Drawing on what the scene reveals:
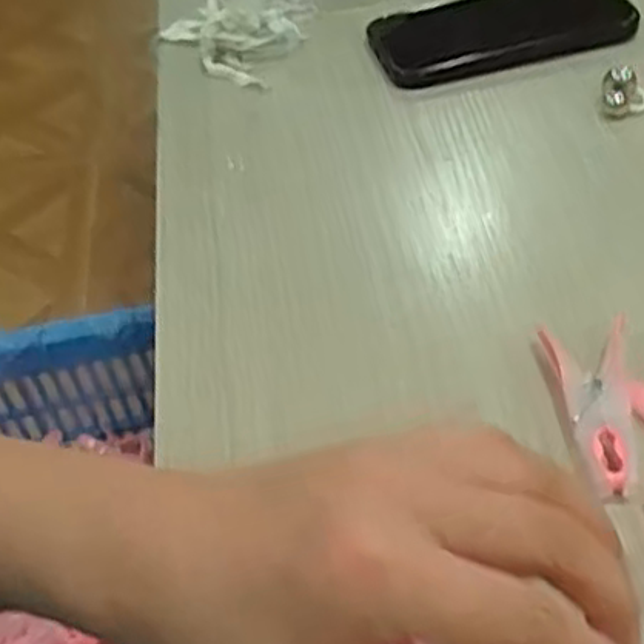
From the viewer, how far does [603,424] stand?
339 millimetres

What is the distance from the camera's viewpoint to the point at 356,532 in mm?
225

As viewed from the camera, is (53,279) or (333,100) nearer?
(333,100)

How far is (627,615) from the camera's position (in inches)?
9.43

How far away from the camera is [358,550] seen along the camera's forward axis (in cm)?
22.3

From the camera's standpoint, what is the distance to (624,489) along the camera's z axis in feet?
1.060

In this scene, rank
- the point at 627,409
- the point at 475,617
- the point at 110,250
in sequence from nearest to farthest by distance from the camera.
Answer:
the point at 475,617 < the point at 627,409 < the point at 110,250

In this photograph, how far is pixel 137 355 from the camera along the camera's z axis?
2.914 feet

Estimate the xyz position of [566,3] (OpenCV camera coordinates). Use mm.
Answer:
(143, -186, 549)

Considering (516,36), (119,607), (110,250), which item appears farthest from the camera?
(110,250)

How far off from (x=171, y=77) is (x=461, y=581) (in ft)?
1.299

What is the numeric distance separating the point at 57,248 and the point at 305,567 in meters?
1.284

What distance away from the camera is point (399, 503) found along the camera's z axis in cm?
23.0

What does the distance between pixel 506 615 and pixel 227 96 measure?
0.372m

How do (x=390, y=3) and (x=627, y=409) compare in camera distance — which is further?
(x=390, y=3)

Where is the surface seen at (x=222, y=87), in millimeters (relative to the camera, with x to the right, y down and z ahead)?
(-56, -132, 534)

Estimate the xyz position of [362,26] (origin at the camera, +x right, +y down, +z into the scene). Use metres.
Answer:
(0.025, -0.180, 0.577)

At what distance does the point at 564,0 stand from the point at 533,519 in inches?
15.99

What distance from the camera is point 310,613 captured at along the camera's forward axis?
0.748 feet

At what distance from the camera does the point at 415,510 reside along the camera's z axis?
230 mm

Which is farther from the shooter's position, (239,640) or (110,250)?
(110,250)
